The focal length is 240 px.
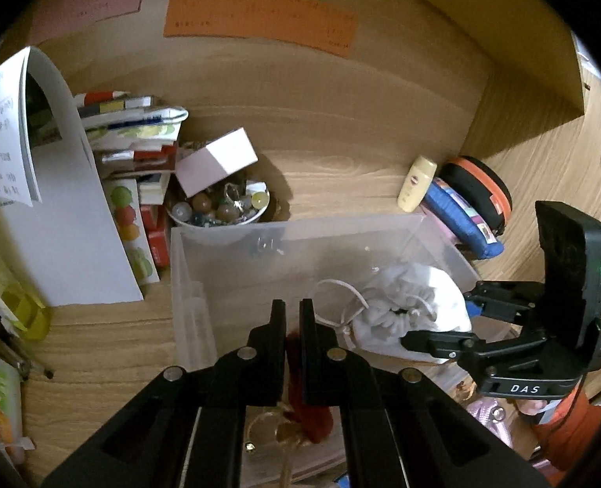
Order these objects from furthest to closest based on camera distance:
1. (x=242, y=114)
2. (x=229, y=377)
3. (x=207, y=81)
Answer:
(x=242, y=114) → (x=207, y=81) → (x=229, y=377)

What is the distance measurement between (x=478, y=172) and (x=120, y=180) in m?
0.478

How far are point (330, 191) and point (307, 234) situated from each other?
181 millimetres

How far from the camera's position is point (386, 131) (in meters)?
0.314

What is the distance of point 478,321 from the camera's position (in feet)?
0.622

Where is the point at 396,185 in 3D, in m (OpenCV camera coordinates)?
(0.173, -0.105, 0.403)

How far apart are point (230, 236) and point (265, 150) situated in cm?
15.1

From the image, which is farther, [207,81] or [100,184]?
[207,81]

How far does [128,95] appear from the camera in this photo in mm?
151

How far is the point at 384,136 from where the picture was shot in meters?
0.320

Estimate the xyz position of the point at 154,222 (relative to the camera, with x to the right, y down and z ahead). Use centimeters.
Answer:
(-11.8, -1.8, 17.0)

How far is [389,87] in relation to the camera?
0.263 m

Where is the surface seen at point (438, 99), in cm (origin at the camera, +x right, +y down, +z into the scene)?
(23.0, -23.8, 29.6)

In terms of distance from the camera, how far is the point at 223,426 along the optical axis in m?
0.044

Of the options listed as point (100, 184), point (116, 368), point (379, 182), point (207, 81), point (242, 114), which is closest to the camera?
point (100, 184)

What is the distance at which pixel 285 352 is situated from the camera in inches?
3.38

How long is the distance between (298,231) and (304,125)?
6.17 inches

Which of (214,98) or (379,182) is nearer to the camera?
(214,98)

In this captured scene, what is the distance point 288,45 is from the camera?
0.625 feet

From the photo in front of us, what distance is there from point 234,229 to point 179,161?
0.083 metres

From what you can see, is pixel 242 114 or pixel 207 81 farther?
pixel 242 114

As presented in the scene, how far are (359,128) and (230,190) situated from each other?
202 mm

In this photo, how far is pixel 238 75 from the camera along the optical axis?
19.9 cm
